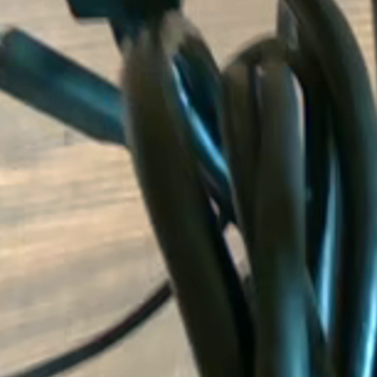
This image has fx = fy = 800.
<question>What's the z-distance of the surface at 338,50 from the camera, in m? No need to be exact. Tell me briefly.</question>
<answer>The surface at 338,50 is at a depth of 0.08 meters.</answer>
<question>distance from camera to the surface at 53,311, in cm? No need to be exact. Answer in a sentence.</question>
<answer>Looking through the camera, the surface at 53,311 is about 41 centimeters away.</answer>
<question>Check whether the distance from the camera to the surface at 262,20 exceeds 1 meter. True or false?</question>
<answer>false</answer>
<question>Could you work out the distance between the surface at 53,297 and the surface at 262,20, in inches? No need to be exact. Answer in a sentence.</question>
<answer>In the real scene, the surface at 53,297 and the surface at 262,20 are separated by 9 inches, point to point.</answer>
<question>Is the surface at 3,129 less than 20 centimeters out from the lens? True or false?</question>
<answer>false</answer>
